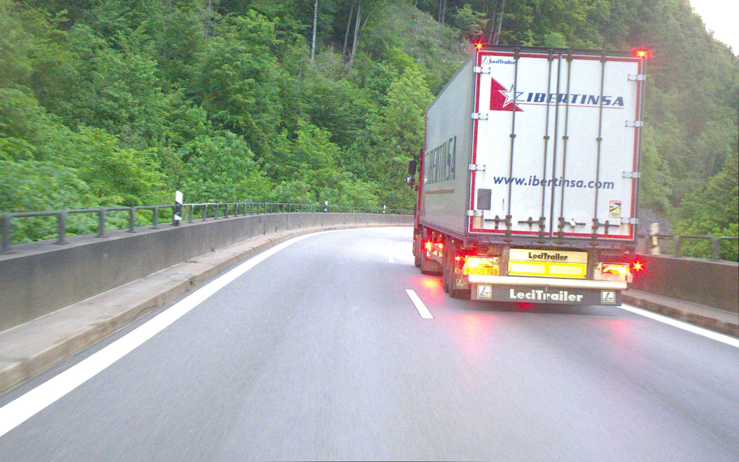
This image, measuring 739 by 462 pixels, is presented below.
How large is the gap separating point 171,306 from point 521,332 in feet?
15.7

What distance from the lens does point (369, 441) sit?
28.3ft

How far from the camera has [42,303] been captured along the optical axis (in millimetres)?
13648

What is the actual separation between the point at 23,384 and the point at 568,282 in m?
10.2

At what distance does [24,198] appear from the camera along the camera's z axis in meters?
23.9

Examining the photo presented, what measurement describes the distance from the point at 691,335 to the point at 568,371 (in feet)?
16.9

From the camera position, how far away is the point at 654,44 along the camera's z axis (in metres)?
18.4

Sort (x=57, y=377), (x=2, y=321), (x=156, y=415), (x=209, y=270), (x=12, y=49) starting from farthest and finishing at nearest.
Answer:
1. (x=12, y=49)
2. (x=209, y=270)
3. (x=2, y=321)
4. (x=57, y=377)
5. (x=156, y=415)

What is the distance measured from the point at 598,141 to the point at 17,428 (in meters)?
11.6

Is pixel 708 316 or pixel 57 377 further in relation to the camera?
pixel 708 316

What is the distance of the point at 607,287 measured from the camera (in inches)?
739

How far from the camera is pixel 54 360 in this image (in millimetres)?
11440

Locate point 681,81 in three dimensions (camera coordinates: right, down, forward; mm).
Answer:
(4449, -2027, 18631)

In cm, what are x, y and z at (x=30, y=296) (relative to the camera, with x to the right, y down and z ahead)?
(-338, 70, 1322)

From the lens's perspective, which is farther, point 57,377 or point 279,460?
point 57,377

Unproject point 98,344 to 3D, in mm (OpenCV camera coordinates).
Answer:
(-2681, 1170, 13178)

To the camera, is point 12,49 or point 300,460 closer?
point 300,460

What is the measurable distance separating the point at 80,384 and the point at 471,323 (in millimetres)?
8016

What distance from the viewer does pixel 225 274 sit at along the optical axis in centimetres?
2479

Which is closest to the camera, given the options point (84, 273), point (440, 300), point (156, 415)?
point (156, 415)

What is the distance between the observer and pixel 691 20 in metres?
18.3

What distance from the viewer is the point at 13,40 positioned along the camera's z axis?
45715 mm

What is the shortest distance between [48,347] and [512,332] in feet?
22.5
